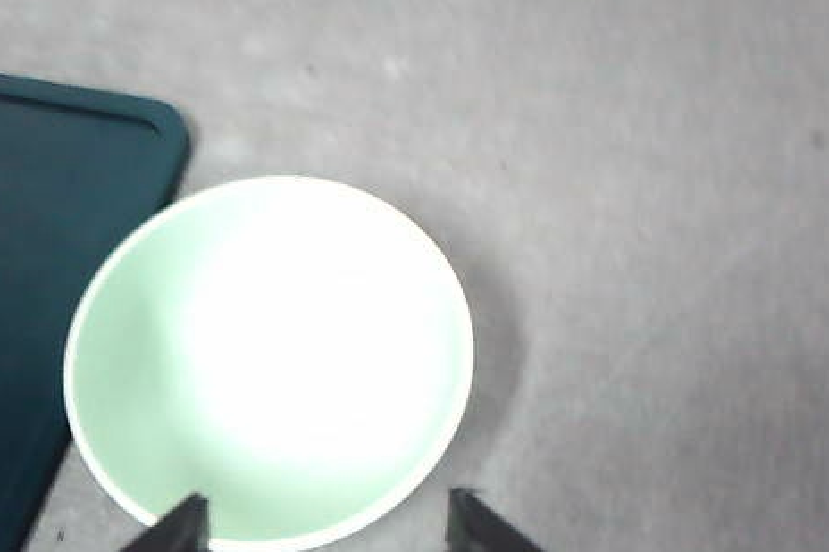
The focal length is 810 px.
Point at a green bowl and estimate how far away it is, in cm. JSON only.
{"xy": [270, 363], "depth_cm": 32.7}
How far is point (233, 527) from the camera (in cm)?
27.0
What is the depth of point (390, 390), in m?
0.316
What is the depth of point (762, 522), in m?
0.280
